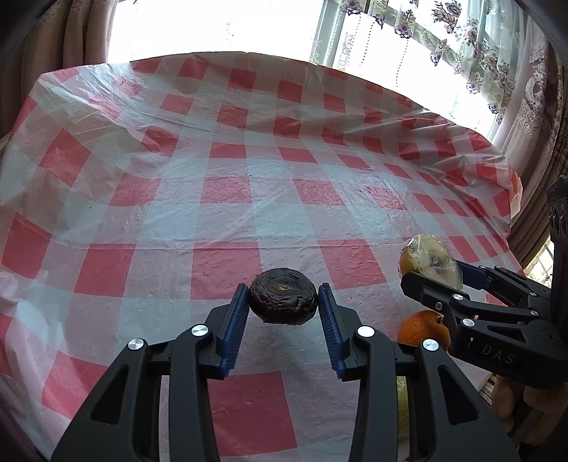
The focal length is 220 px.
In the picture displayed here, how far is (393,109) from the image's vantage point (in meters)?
0.491

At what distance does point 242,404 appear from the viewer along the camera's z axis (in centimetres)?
10.1

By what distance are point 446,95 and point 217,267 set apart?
3.172 ft

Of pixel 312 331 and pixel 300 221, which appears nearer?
pixel 312 331

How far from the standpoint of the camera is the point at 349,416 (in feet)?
0.334

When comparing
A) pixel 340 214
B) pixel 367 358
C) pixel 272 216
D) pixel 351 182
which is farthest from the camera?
pixel 351 182

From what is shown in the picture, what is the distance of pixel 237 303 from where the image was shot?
101 mm

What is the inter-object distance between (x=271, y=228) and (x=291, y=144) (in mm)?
237

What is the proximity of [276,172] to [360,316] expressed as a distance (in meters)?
0.214

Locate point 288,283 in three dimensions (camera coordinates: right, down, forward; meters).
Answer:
(0.002, 0.028, 0.125)

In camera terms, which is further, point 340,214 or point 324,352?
point 340,214

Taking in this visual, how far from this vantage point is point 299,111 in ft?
1.401

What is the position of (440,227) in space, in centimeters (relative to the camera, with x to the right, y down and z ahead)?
(24.7, -1.2, 28.4)

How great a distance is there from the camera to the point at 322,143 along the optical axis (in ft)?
1.392

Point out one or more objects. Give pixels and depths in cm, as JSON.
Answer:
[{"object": "orange", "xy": [422, 328], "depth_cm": 11.9}]

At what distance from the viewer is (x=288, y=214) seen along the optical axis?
23.3cm

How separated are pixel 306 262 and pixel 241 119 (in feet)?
1.082

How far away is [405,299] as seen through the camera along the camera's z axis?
0.584 feet
